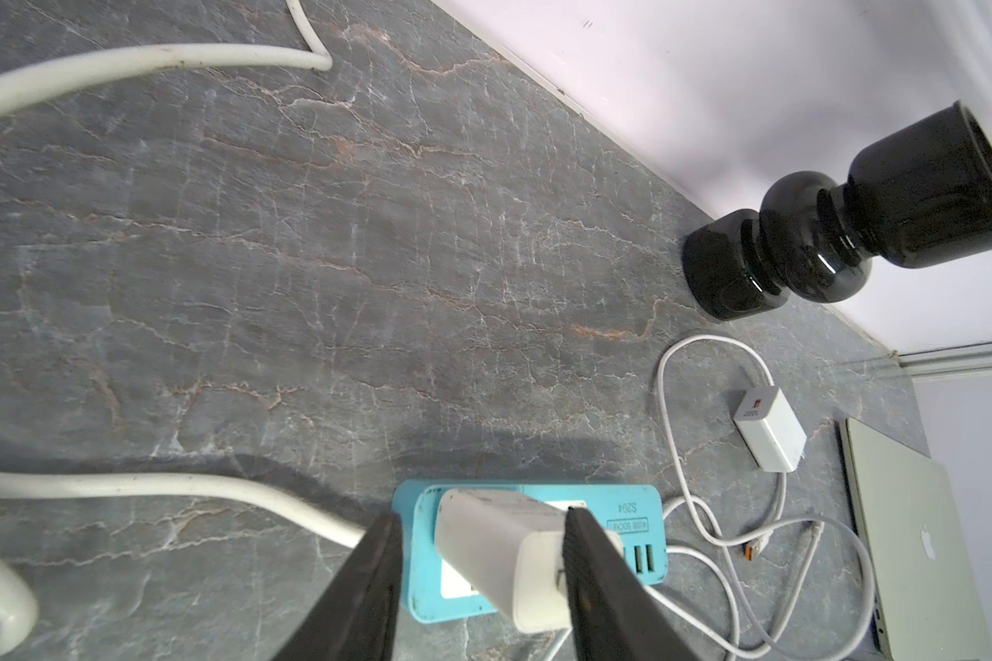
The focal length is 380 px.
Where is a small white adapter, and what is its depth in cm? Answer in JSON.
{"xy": [765, 420], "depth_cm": 32.4}
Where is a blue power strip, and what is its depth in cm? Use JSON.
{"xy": [438, 595], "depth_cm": 16.1}
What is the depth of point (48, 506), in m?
0.135
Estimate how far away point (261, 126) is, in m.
0.206
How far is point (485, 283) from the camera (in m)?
0.252
